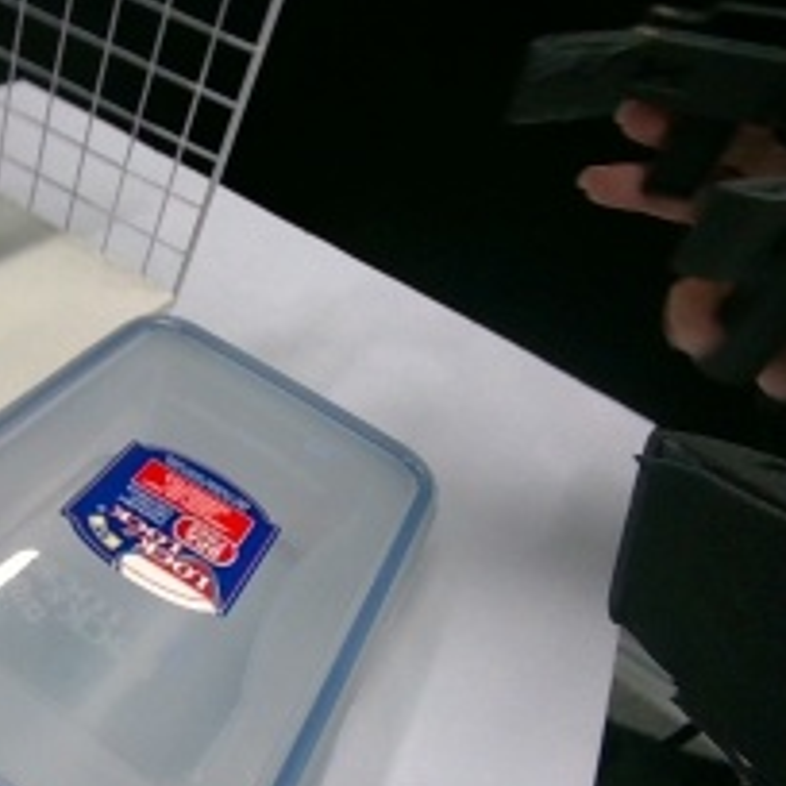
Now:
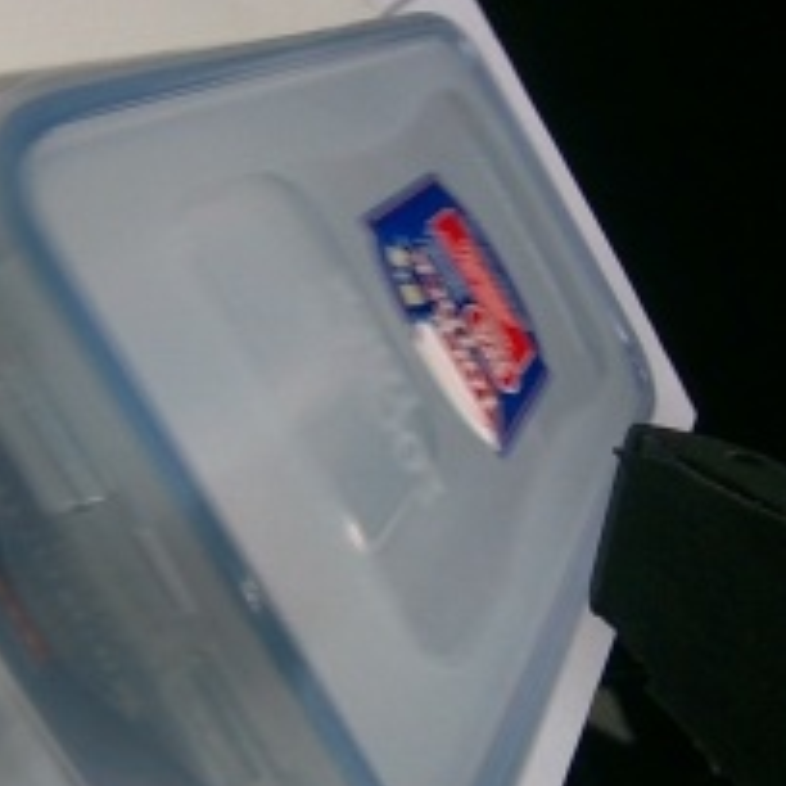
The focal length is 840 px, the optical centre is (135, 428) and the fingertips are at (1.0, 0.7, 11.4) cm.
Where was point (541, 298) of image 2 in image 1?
[264, 472]
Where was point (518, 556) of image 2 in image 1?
[254, 681]
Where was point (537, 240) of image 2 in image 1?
[263, 430]
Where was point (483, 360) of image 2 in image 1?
[194, 553]
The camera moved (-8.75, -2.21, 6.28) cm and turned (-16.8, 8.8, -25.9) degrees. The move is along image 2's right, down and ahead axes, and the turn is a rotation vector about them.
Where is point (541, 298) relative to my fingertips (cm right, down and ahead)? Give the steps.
Match in image 1: (264, 472)
Lens distortion: small
With the camera's turn undone = (264, 472) rotated by (16.8, -8.8, 25.9) degrees = (162, 255)
Parallax in x = 162 - 541 = -379 px
Pixels from centre = 162 - 135 = 27 px
Depth = (focal length · move right - pixels from centre · move ahead) / parallax = (840 · (-8.75) - 27 · 6.28) / (-379) = (-7350 - 169.56) / (-379) = -7519.56 / (-379) = 19.8 cm
Right of the camera = (x - centre x) · depth / focal length = (541 - 135) · 19.8 / 840 = 9.6 cm
Down from the camera = (y - centre y) · depth / focal length = (298 - 428) · 19.8 / 840 = -3.1 cm
Offset = (right, down, depth) - fingertips = (9.6, -3.1, 19.8) - (1.0, 0.7, 11.4) = (8.6, -3.8, 8.4) cm
Would the fingertips close on that exact spot? no
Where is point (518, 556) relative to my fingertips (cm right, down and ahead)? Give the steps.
Match in image 1: (254, 681)
Lens distortion: small
With the camera's turn undone = (254, 681) rotated by (16.8, -8.8, 25.9) degrees = (62, 431)
Parallax in x = 62 - 518 = -456 px
Pixels from centre = 62 - 135 = -73 px
Depth = (focal length · move right - pixels from centre · move ahead) / parallax = (840 · (-8.75) - (-73) · 6.28) / (-456) = (-7350 - (-458.44)) / (-456) = -6891.56 / (-456) = 15.1 cm
Right of the camera = (x - centre x) · depth / focal length = (518 - 135) · 15.1 / 840 = 6.9 cm
Down from the camera = (y - centre y) · depth / focal length = (556 - 428) · 15.1 / 840 = 2.3 cm
Offset = (right, down, depth) - fingertips = (6.9, 2.3, 15.1) - (1.0, 0.7, 11.4) = (5.9, 1.6, 3.7) cm
Would the fingertips close on that exact spot? no
